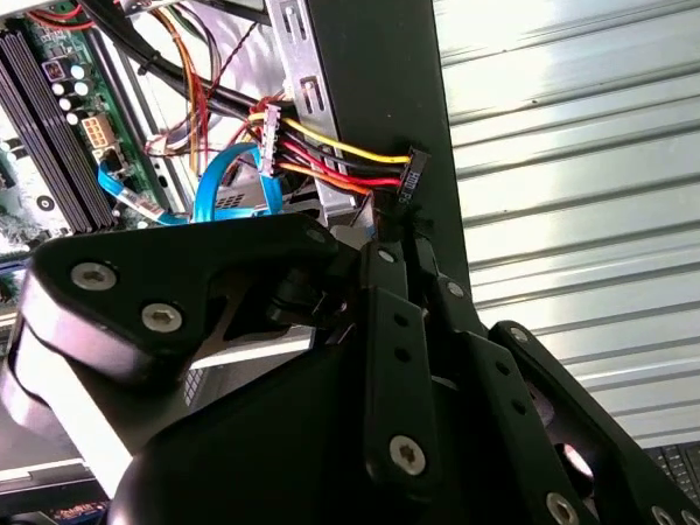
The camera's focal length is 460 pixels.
How far off is the point at 44,348 from whoever took this picture? Write numbers in words.
Seven centimetres
Okay, the point at 385,237 versus the point at 432,428: which one's closer to the camera?
The point at 432,428
Estimate the camera's range to the point at 342,265. Write numbers in words.
Twelve centimetres
As seen in the photo, which lies farther from the camera: the point at 504,382 or the point at 155,62?
The point at 155,62
Would the point at 611,149 be more than 53 centimetres from the camera in this shot? Yes or no?
No
Estimate, in the real 3D scene, the distance from the point at 44,348 to the point at 504,382. Write numbers in words.
Eight centimetres
